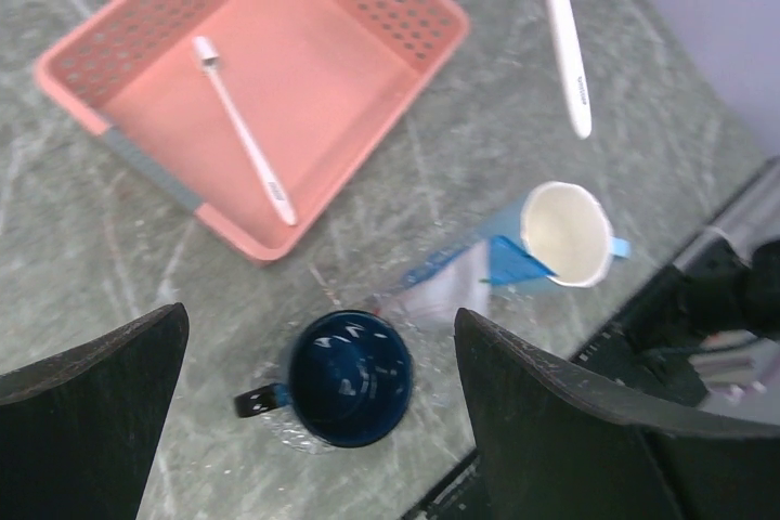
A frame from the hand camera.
What distance is the dark blue mug from the robot's fingertips?
The distance separating the dark blue mug from the fingertips is 250 mm.

What is the forward (approach-axis) distance from the jaw tips to the tray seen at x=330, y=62?
Depth-wise, along the approach, the tray lies in front of the fingers by 364 mm.

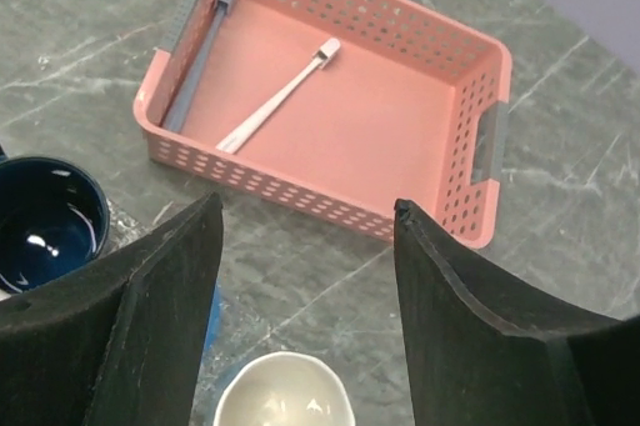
What distance is the toothbrush seen at x=240, y=134 from the robot's fingertips?
The distance separating the toothbrush seen at x=240, y=134 from the fingertips is 341 mm.

What is the forward (approach-axis) distance from the jaw tips to the dark blue mug?
Depth-wise, along the approach, the dark blue mug lies in front of the fingers by 126 mm.

